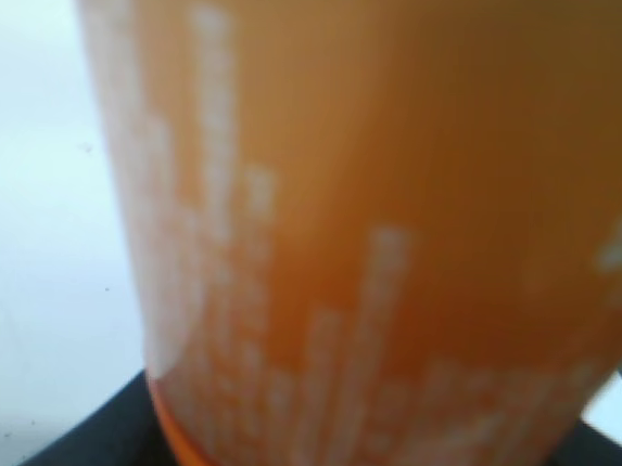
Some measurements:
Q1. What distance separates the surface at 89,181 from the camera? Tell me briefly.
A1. Seen from the camera, the surface at 89,181 lies at a depth of 22.0cm.

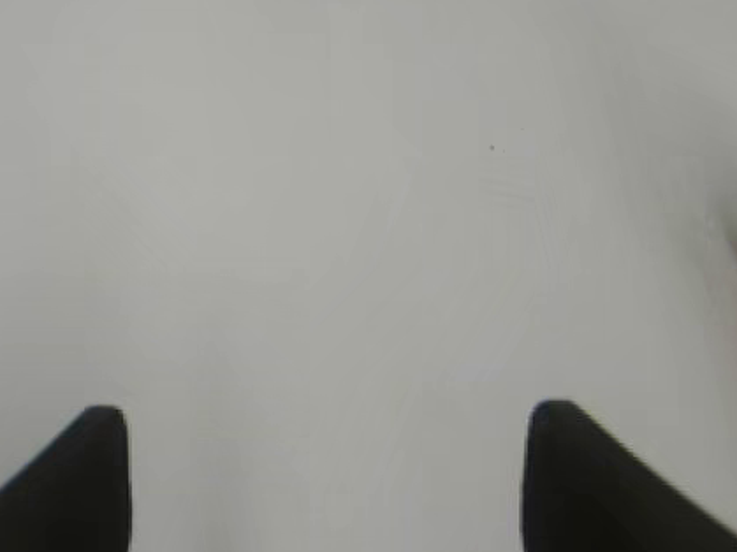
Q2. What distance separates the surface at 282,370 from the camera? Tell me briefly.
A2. Seen from the camera, the surface at 282,370 lies at a depth of 35.3cm.

